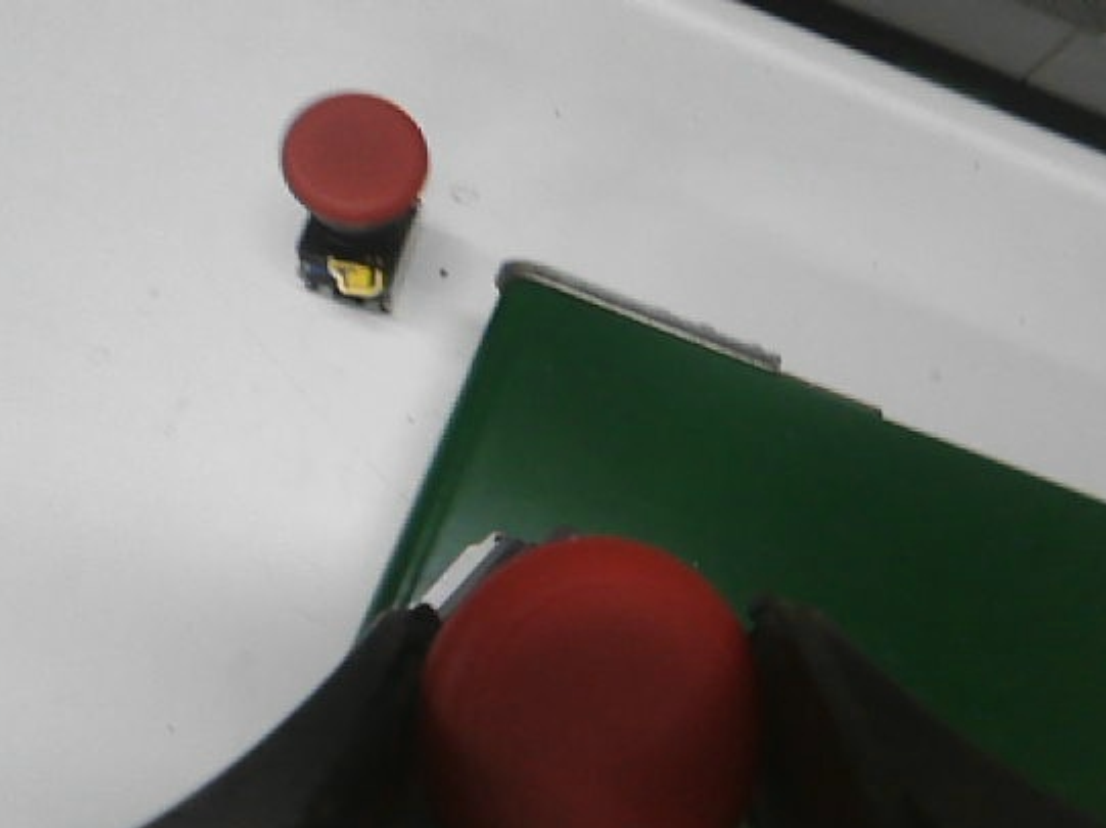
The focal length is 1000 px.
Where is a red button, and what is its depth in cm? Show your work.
Position in the image: (589, 745)
Endpoints: (420, 727), (755, 727)
Size in pixels = 755 - 420 = 335 px
True size ≈ 3.6 cm
Depth = focal length · true size / size in pixels = 1000 · 3.6 / 335 = 10.7 cm
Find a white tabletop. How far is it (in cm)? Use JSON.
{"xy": [117, 532], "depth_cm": 30.3}
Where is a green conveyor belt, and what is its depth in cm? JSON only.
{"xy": [916, 595], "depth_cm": 27.3}
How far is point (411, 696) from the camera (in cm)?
10.9
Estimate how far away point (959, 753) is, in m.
0.086
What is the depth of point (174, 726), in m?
0.294
